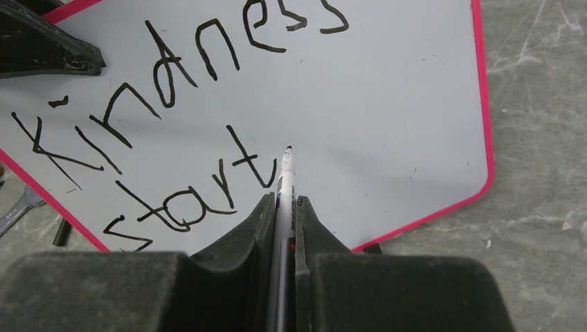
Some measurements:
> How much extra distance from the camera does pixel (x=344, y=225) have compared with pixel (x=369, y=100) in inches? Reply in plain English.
Estimated 2.0 inches.
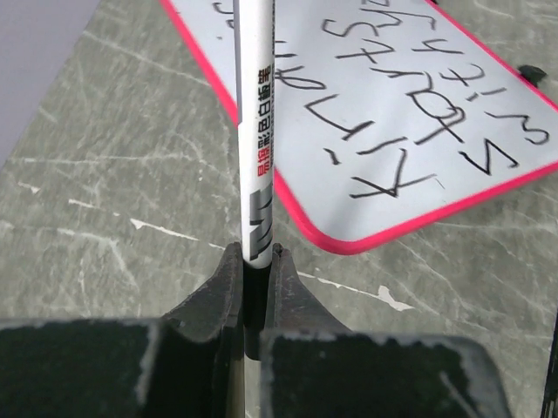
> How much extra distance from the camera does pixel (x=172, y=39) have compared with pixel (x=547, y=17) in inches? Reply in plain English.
Estimated 6.6 inches.
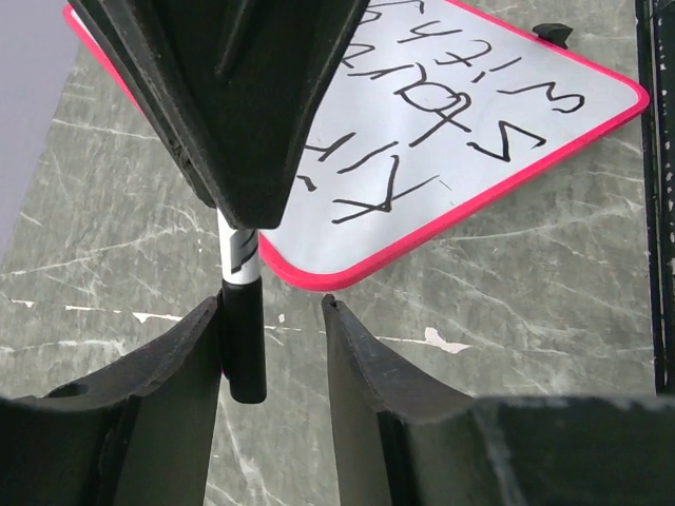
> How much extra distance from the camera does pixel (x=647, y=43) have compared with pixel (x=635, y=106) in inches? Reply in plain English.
Estimated 1.9 inches.
